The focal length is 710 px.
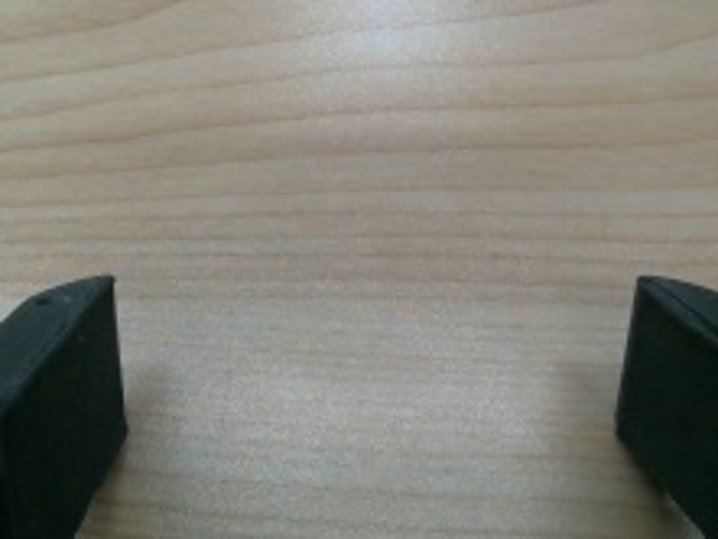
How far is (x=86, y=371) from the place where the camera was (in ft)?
0.252

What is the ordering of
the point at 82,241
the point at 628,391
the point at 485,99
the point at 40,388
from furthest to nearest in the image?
the point at 485,99, the point at 82,241, the point at 628,391, the point at 40,388

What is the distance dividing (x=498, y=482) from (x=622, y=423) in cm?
2.0

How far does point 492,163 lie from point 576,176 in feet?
0.049

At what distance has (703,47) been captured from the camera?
0.479 ft

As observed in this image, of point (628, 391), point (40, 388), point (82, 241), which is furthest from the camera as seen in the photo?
point (82, 241)

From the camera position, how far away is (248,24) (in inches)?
5.67

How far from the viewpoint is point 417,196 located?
12.4cm

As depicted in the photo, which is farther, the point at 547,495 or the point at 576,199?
the point at 576,199

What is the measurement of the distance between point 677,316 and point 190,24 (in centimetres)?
11.0

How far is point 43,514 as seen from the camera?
6.7 cm

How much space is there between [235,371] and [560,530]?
5.1cm

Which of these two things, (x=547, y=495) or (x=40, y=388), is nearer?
(x=40, y=388)

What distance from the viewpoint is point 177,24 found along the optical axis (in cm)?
14.3

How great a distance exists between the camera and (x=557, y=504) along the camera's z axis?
99 millimetres

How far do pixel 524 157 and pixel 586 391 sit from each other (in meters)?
0.045

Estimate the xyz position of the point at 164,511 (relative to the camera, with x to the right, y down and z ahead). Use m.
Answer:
(-0.027, 0.034, 0.096)

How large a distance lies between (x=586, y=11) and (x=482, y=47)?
2.5 centimetres

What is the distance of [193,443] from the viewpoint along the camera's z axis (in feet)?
0.330

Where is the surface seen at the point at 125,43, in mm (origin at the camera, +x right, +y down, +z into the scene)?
(-47, -46, 140)

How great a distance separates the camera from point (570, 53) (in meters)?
0.144

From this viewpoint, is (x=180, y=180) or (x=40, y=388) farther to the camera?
(x=180, y=180)

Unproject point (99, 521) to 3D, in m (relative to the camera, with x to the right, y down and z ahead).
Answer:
(-0.036, 0.035, 0.095)
